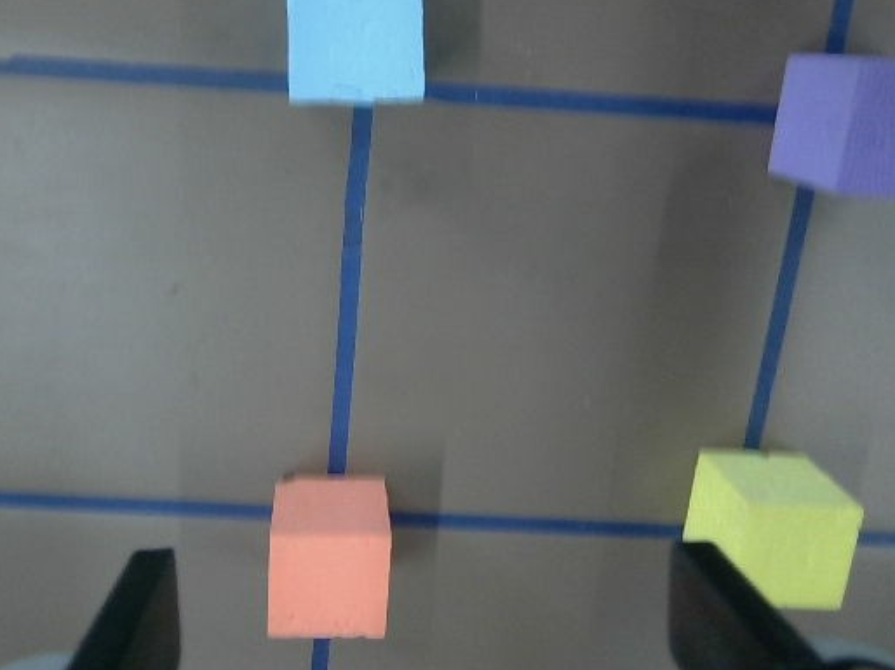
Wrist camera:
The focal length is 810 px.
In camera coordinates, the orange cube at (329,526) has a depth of 40.9 centimetres.
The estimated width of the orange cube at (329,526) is 5.9 centimetres.
